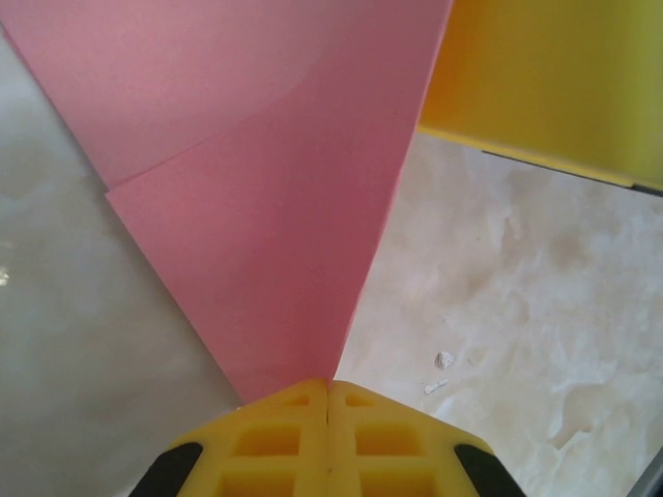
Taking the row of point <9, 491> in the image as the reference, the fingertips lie above it.
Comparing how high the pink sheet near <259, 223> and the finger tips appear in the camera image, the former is higher.
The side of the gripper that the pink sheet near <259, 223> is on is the left.
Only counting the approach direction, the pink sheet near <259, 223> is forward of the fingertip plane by 0.8 inches.
